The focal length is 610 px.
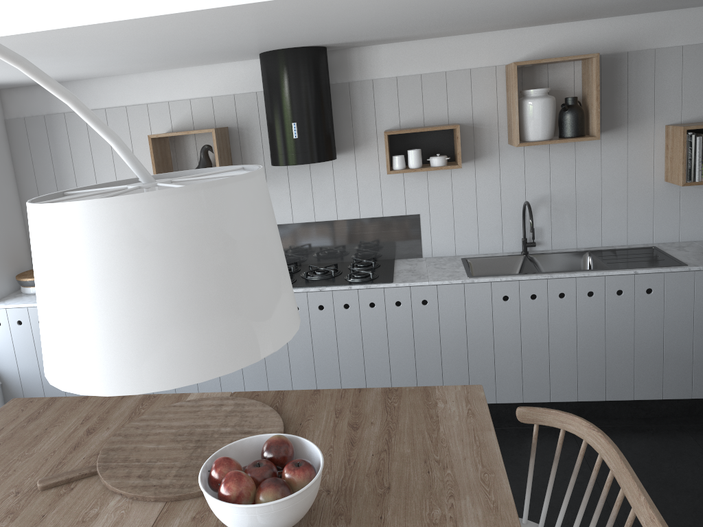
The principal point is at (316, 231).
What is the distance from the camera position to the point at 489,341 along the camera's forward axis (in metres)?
3.52

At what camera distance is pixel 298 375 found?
3.74 meters

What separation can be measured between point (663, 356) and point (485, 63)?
200cm

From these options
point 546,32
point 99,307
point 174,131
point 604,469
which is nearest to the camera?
point 99,307

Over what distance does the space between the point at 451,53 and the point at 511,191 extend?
95 cm

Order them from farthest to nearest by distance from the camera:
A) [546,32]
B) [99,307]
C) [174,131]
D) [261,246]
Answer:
1. [174,131]
2. [546,32]
3. [261,246]
4. [99,307]

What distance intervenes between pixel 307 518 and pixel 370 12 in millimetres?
1894

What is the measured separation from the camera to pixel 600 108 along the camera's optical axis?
3.71 metres

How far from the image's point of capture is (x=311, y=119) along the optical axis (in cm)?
359

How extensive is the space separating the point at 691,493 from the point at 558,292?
1122 mm

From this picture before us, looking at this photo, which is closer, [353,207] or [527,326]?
[527,326]

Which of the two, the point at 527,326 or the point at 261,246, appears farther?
the point at 527,326

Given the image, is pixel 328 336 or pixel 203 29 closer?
pixel 203 29

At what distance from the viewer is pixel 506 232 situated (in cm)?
395

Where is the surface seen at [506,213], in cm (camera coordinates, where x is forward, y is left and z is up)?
(392, -123, 11)

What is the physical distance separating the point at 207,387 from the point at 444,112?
90.4 inches

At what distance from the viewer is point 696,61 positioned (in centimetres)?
359

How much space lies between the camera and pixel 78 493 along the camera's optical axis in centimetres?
178

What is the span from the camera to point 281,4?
212cm

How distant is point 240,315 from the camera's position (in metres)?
0.93

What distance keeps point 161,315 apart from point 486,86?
3332 millimetres

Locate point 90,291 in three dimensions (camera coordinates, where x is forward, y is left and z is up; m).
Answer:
(0.88, 0.33, -0.09)

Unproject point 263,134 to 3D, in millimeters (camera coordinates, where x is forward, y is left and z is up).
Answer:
(4039, 352, 645)
